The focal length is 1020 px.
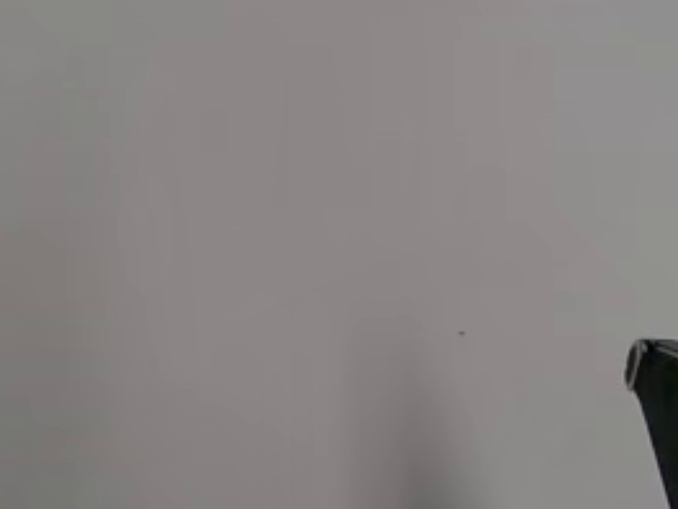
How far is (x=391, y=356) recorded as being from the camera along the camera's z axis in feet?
0.501

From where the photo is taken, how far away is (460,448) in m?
0.145

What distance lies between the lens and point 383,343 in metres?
0.154

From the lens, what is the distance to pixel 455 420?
0.148 meters

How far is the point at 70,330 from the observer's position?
14.5cm

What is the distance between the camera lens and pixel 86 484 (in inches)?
5.15

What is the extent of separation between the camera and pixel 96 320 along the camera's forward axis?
14.7 cm

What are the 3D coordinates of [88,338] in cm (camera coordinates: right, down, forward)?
(-3.7, 1.2, 14.5)

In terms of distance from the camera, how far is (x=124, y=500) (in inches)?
5.14

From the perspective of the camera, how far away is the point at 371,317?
15.6cm
